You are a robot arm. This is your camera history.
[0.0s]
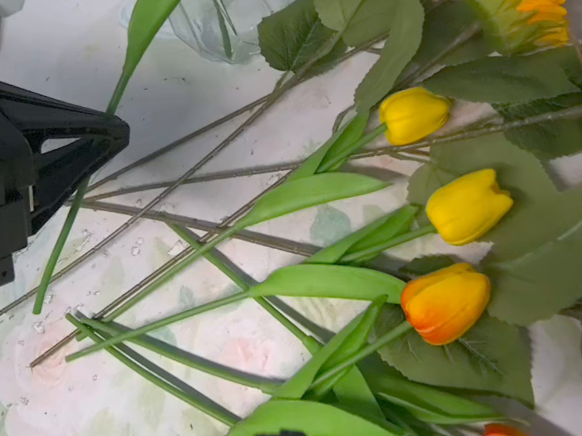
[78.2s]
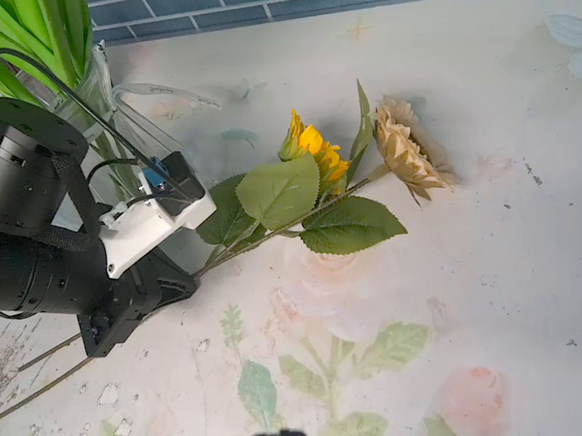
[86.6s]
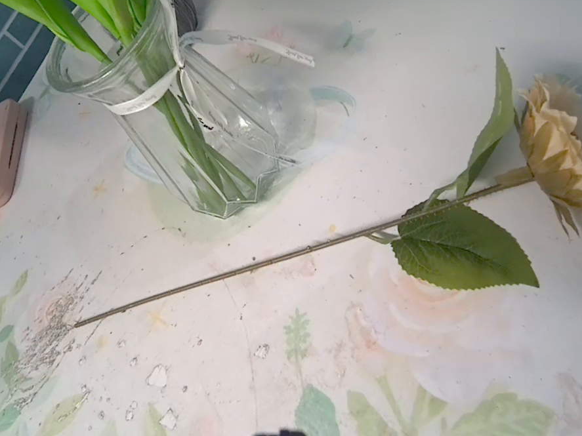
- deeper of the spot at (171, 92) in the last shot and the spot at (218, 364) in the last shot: The spot at (218, 364) in the last shot
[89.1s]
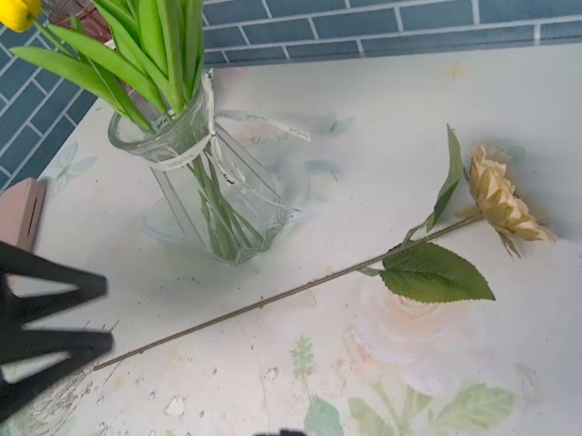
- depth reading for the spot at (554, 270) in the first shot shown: 226 mm
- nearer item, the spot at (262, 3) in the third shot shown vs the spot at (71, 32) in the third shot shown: The spot at (71, 32) in the third shot shown
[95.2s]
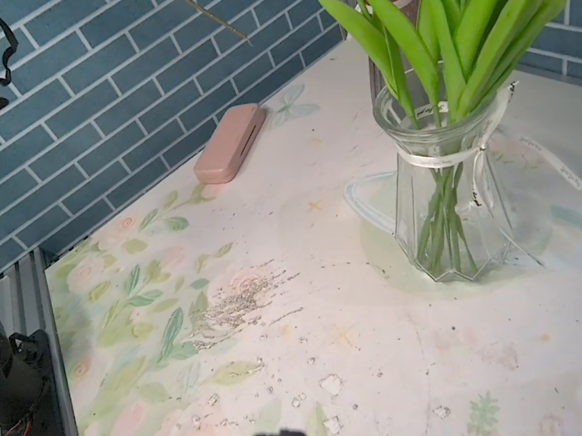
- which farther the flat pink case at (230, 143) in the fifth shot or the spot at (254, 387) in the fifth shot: The flat pink case at (230, 143) in the fifth shot
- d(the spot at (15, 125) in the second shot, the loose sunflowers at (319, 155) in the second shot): 223 mm
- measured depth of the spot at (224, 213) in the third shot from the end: 394 mm
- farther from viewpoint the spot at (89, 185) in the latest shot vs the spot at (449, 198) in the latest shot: The spot at (89, 185) in the latest shot
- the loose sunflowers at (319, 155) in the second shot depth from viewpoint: 370 mm
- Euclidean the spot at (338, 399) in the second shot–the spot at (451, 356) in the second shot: 89 mm
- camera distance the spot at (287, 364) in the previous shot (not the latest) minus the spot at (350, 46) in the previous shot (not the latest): -220 mm
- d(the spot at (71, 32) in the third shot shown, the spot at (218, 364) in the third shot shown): 257 mm
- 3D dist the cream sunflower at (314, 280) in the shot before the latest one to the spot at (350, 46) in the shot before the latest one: 349 mm
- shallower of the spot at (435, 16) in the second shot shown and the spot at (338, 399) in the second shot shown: The spot at (338, 399) in the second shot shown
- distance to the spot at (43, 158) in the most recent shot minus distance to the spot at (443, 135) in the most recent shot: 368 mm
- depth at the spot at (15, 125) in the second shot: 225 mm
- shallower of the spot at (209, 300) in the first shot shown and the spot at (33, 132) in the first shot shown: The spot at (33, 132) in the first shot shown
